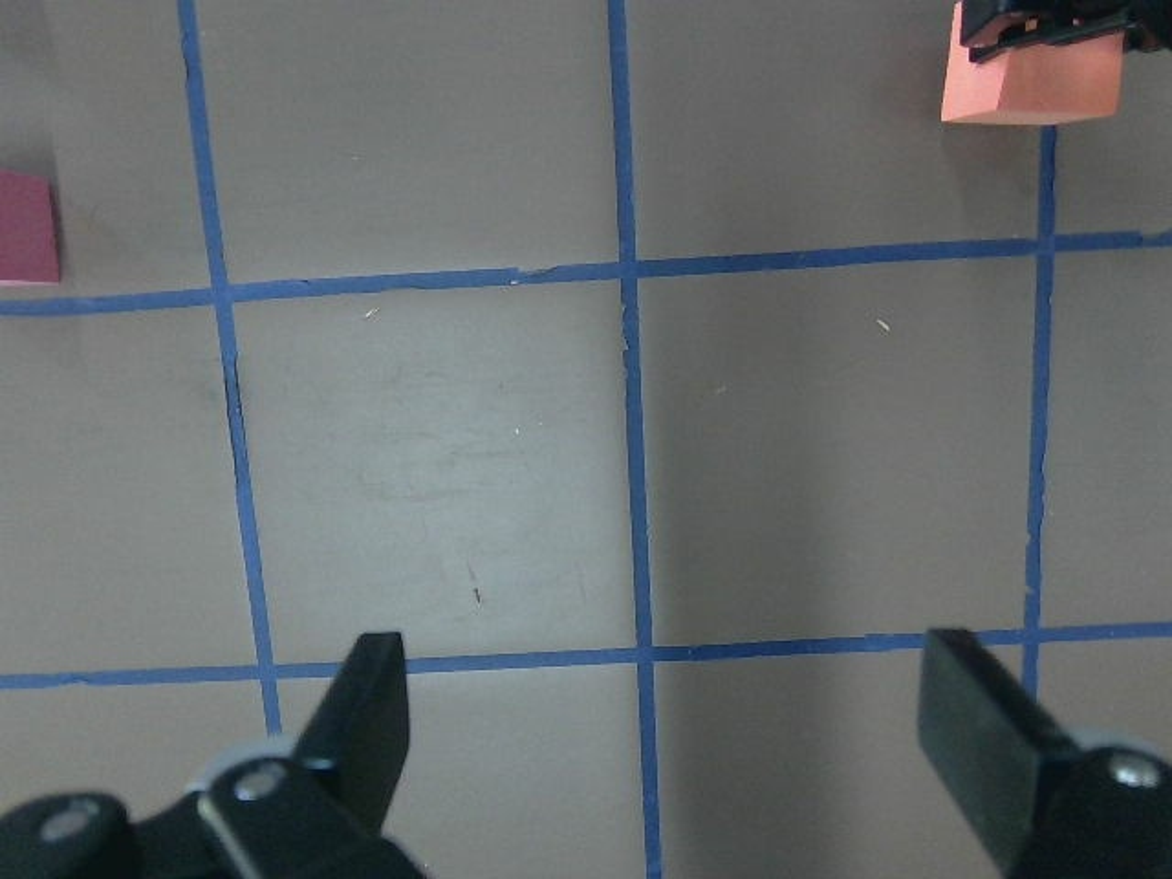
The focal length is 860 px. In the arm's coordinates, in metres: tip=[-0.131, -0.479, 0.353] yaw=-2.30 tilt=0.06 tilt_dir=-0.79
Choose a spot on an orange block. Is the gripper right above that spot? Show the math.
Orange block: pixel (1039, 83)
Where the gripper would land: (632, 415)
Error right in the image: about 0.198 m
Error up in the image: about 0.167 m
Image right, in the arm's axes = (cos(yaw), sin(yaw)) = (cos(-2.30), sin(-2.30)) = (-0.666, -0.746)
Image up, in the arm's axes = (-sin(yaw), cos(yaw)) = (0.746, -0.666)
Move = error right * image right + error up * image up = 0.198 * (-0.666, -0.746) + 0.167 * (0.746, -0.666) = (-0.007, -0.259) m
Target = tip + move = (-0.131, -0.479) + (-0.007, -0.259) = (-0.138, -0.738) m
Length of the move = sqrt((-0.007)^2 + (-0.259)^2) = 0.259 m
Lined up (within 0.02 m)? 0.259 >= 0.02, so no
